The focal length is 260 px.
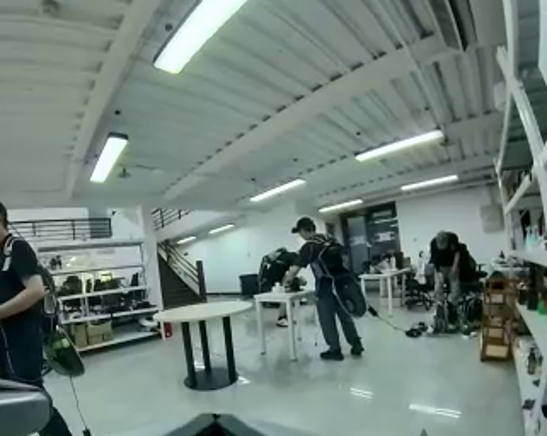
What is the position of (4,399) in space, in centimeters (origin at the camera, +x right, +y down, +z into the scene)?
(-13.8, 8.6, 6.4)

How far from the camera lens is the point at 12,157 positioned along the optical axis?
2240mm

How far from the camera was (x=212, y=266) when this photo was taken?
5252 millimetres

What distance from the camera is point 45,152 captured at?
2.465 metres

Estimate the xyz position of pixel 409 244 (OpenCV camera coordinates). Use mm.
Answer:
(2972, 463, 5488)

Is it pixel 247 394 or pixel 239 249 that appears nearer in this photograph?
pixel 247 394

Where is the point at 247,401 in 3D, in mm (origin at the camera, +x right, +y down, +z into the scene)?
(-157, 1459, 1719)

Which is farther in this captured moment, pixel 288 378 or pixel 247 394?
pixel 288 378

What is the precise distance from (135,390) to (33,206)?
11.305ft

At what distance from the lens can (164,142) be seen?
320.3cm

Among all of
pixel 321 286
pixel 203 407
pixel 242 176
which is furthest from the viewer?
pixel 242 176

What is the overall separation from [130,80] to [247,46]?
105.2 centimetres

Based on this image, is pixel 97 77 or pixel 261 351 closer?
pixel 97 77

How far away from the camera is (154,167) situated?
12.444 feet

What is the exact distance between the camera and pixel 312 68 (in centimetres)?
252.3

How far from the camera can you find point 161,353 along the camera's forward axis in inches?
119.59

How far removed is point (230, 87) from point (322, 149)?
2.174 meters

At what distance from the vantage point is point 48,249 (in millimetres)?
2974

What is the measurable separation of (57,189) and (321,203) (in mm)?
5104

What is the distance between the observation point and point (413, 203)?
18.537 feet

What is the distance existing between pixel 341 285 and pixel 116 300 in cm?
363.2

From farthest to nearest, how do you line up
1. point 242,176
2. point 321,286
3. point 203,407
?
point 242,176
point 321,286
point 203,407

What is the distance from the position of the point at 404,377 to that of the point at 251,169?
3.893 m
